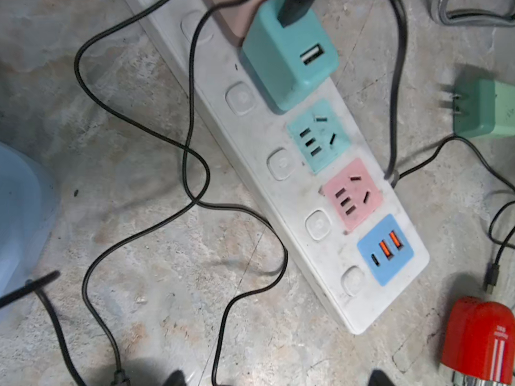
Give me the width of the plug at column 290, row 57, please.
A. 4.3 centimetres
B. 2.0 centimetres
=> A.
